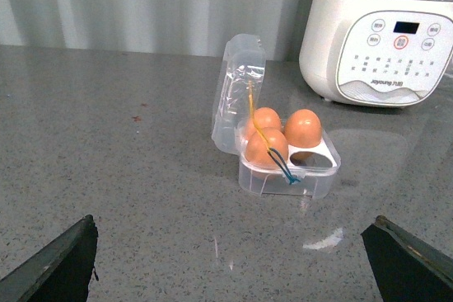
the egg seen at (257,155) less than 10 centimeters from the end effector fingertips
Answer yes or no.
No
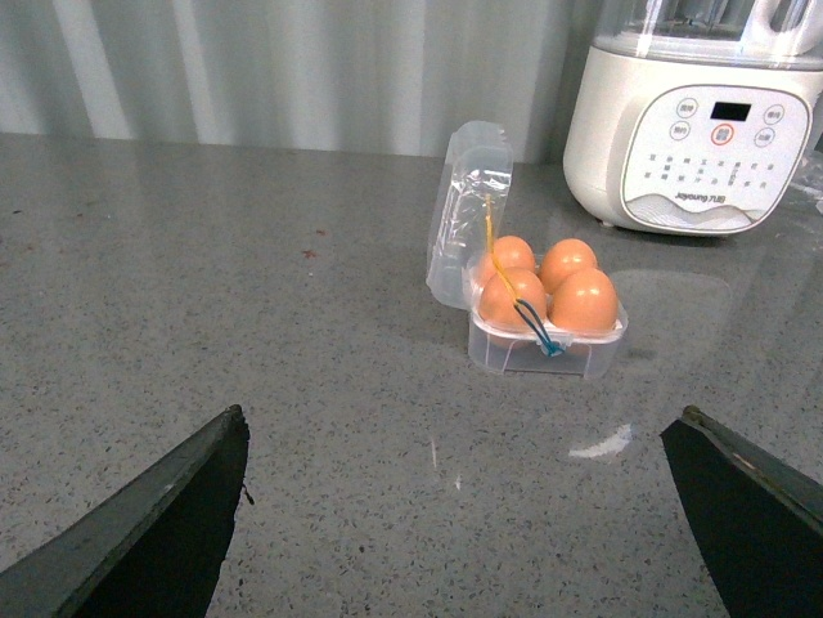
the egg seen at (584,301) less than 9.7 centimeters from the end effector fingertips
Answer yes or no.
No
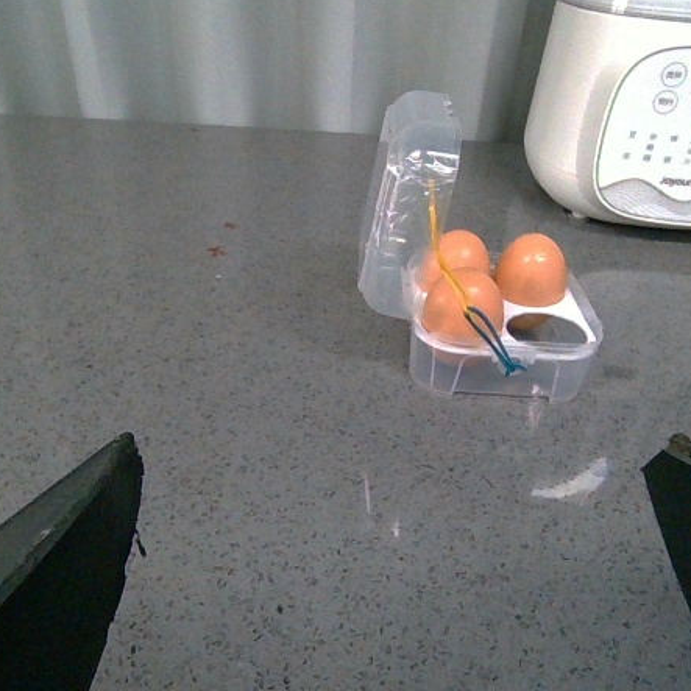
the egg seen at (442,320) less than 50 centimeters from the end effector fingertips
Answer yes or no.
Yes
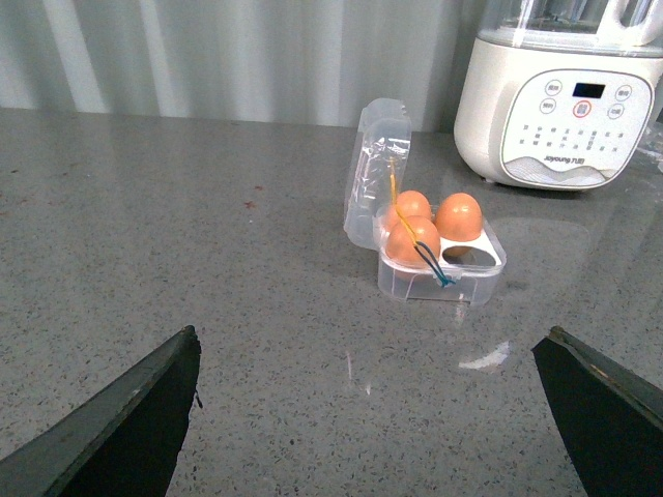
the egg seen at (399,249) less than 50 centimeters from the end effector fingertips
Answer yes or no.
Yes
